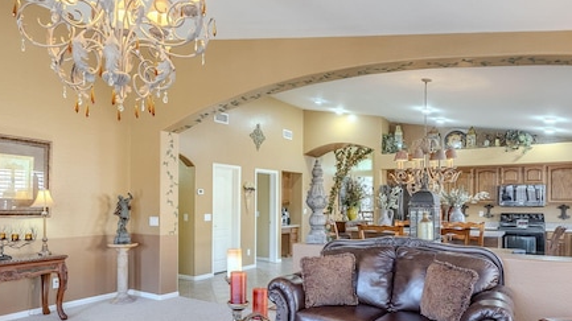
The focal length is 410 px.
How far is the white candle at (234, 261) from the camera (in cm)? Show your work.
Opposite edges: (228, 249), (228, 278)
Physical size ~ 12.1 cm
Size in the image = 278 - 249 = 29 px
Depth = focal length * physical size / size in the image = 410 * 12.1 / 29 = 171.1 cm
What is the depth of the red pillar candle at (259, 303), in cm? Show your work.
Opposite edges: (262, 287), (262, 316)
Physical size ~ 11.4 cm
Size in the image = 316 - 287 = 29 px
Depth = focal length * physical size / size in the image = 410 * 11.4 / 29 = 161.2 cm
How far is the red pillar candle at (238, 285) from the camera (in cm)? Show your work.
Opposite edges: (238, 270), (237, 304)
Physical size ~ 13.0 cm
Size in the image = sqrt((238 - 237)**2 + (304 - 270)**2) = 34 px
Depth = focal length * physical size / size in the image = 410 * 13.0 / 34 = 156.8 cm
